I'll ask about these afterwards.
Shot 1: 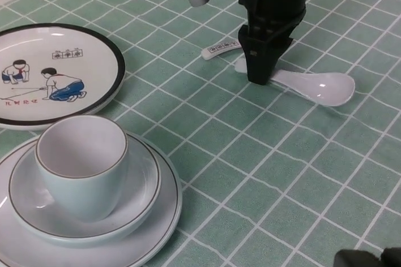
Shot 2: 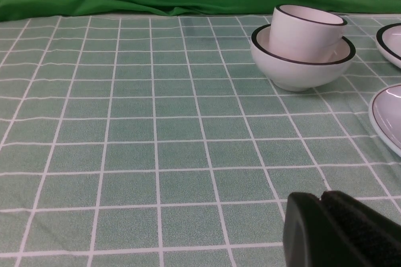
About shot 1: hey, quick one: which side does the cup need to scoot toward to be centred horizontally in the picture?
right
